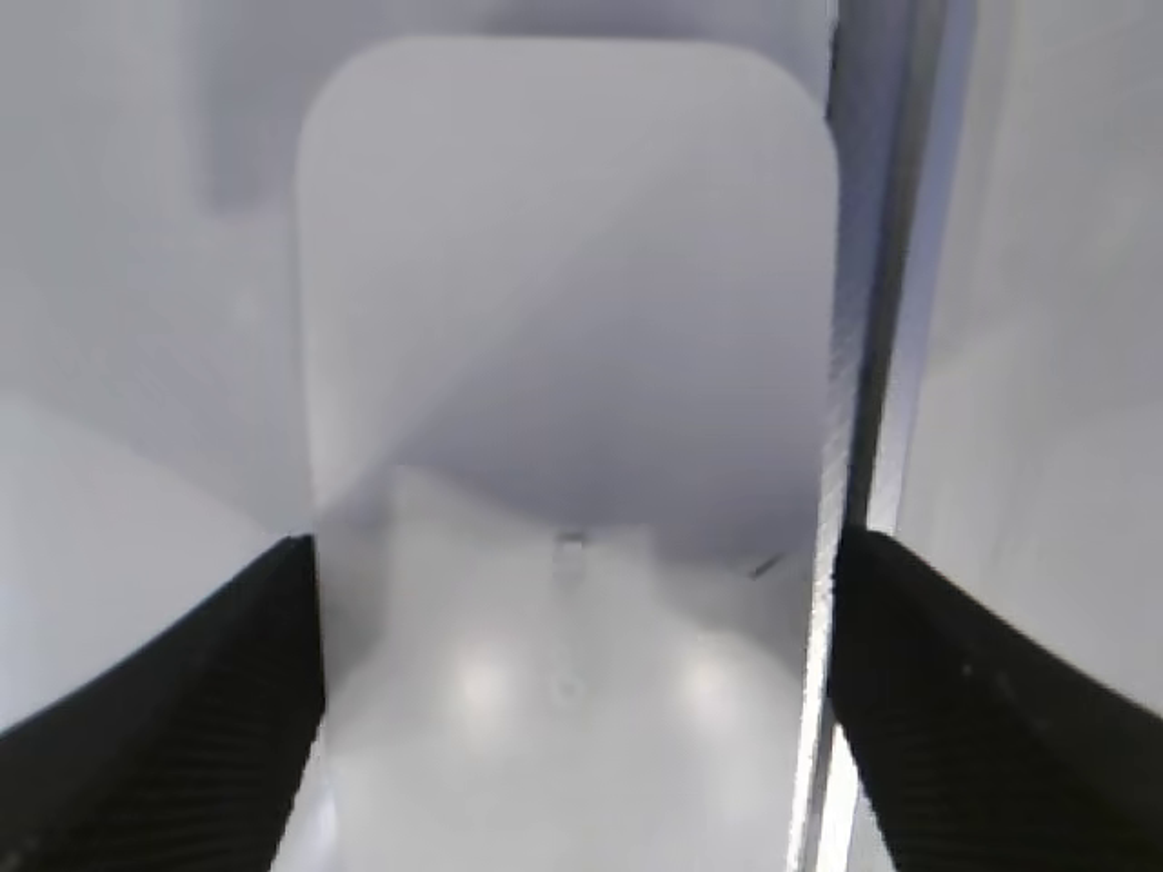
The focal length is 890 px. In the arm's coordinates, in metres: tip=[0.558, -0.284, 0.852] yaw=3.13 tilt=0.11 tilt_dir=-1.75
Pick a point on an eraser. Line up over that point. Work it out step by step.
Eraser: at (566, 362)
Spot straight below the gripper: (577, 589)
Error right in the picture ≈ -0.001 m
Error up in the picture ≈ 0.033 m
Picture right, in the arm's axes = (cos(yaw), sin(yaw)) = (cos(3.13), sin(3.13)) = (-1.000, 0.012)
Picture up, in the arm's axes = (-sin(yaw), cos(yaw)) = (-0.012, -1.000)
Move = error right × picture right + error up × picture up = -0.001 × (-1.000, 0.012) + 0.033 × (-0.012, -1.000) = (0.001, -0.033) m
Goal = tip + move = (0.558, -0.284) + (0.001, -0.033) = (0.559, -0.317) m
Length of the move = √(0.001² + (-0.033)²) = 0.033 m
Already lined up (within 0.02 m)? 0.033 ≥ 0.02, so no
